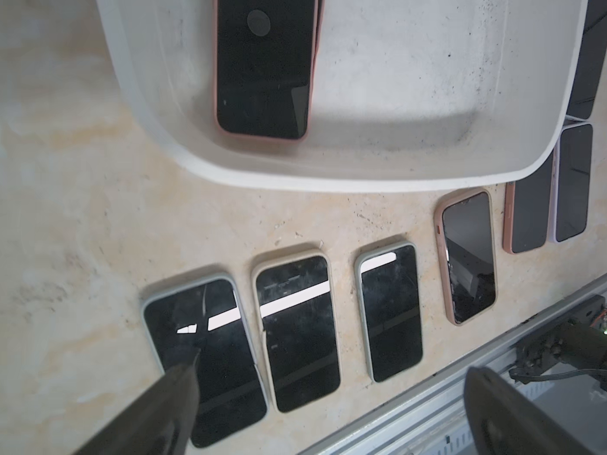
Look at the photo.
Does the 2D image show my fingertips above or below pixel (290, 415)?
above
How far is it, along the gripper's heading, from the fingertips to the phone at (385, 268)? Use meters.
0.182
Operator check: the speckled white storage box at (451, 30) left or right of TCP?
right
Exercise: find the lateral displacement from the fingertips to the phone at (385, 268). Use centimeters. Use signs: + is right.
+6.8
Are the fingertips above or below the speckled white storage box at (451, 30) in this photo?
below
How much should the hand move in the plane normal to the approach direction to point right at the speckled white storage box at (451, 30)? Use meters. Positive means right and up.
[+0.131, +0.105]
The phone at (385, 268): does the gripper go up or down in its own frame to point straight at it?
down
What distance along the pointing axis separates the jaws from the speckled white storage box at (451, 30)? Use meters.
0.269
